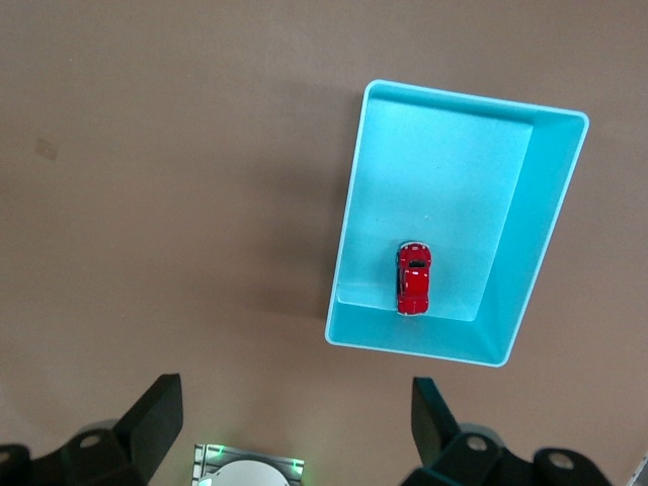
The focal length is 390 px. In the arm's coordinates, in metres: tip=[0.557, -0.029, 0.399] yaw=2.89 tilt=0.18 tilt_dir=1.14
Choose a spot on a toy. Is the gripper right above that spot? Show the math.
Toy: pixel (413, 278)
Where the gripper would land: (325, 203)
Error right in the picture ≈ 0.121 m
Error up in the picture ≈ -0.099 m
Picture right, in the arm's axes = (cos(yaw), sin(yaw)) = (cos(2.89), sin(2.89)) = (-0.969, 0.249)
Picture up, in the arm's axes = (-sin(yaw), cos(yaw)) = (-0.249, -0.969)
Move = error right × picture right + error up × picture up = 0.121 × (-0.969, 0.249) + (-0.099) × (-0.249, -0.969) = (-0.093, 0.126) m
Goal = tip + move = (0.557, -0.029) + (-0.093, 0.126) = (0.464, 0.097) m
Distance to move = √((-0.093)² + 0.126²) = 0.157 m
Lined up (within 0.02 m)? 0.157 ≥ 0.02, so no
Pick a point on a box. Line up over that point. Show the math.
Box: pixel (553, 223)
Where the gripper would land: (325, 203)
Error right in the picture ≈ 0.254 m
Error up in the picture ≈ 0.000 m
Picture right, in the arm's axes = (cos(yaw), sin(yaw)) = (cos(2.89), sin(2.89)) = (-0.969, 0.249)
Picture up, in the arm's axes = (-sin(yaw), cos(yaw)) = (-0.249, -0.969)
Move = error right × picture right + error up × picture up = 0.254 × (-0.969, 0.249) + 0.000 × (-0.249, -0.969) = (-0.246, 0.063) m
Goal = tip + move = (0.557, -0.029) + (-0.246, 0.063) = (0.311, 0.034) m
Distance to move = √((-0.246)² + 0.063²) = 0.254 m
Lined up already (within 0.02 m)? 0.254 ≥ 0.02, so no
